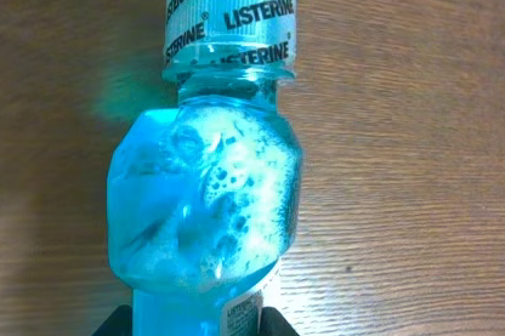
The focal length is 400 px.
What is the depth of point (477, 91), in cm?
17.6
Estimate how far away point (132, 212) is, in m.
0.068
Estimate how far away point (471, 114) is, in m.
0.176
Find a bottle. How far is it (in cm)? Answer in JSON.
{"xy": [204, 183], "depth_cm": 6.7}
